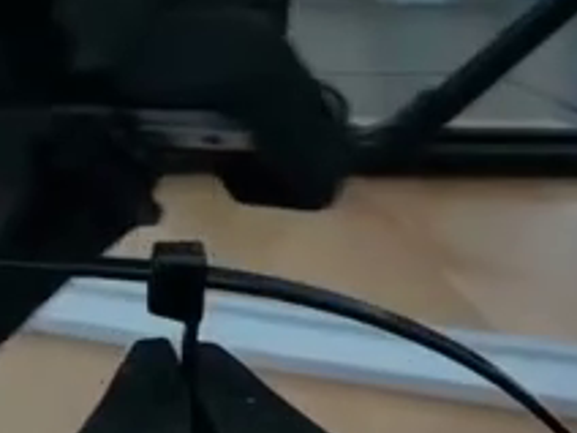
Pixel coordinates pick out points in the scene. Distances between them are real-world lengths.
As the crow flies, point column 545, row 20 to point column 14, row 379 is 47.2cm.
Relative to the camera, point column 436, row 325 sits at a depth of 45.4cm.
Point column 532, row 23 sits 66.8cm from the camera.
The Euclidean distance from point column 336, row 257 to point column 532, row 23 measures 25.7cm.
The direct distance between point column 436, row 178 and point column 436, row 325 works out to 25.1cm.
